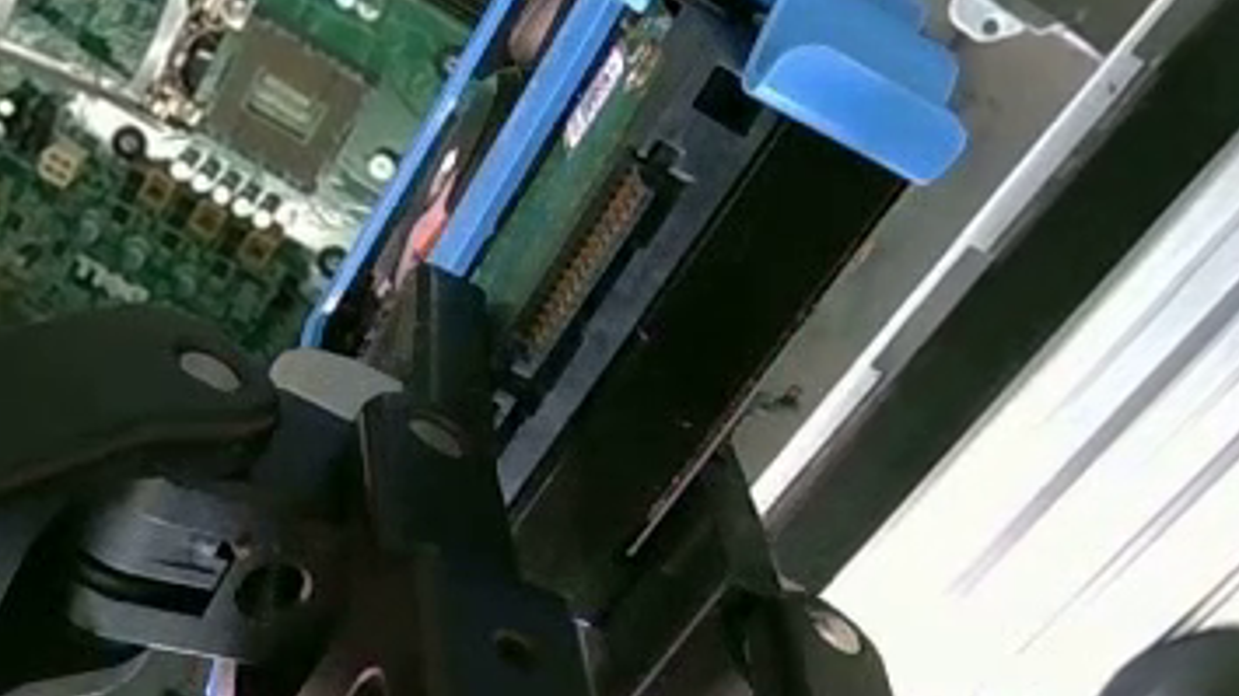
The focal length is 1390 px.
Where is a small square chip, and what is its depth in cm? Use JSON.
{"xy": [288, 103], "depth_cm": 42.4}
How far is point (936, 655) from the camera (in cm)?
52.7
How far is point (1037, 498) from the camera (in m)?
0.490
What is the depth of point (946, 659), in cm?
52.6
